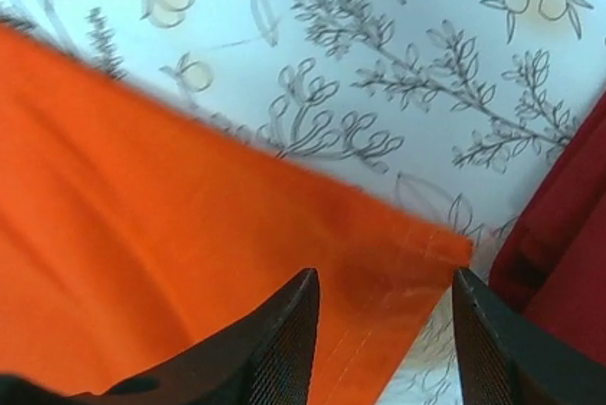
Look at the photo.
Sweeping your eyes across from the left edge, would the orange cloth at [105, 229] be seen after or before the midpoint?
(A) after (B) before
B
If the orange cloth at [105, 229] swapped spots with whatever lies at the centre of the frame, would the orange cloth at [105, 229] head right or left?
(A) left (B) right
B
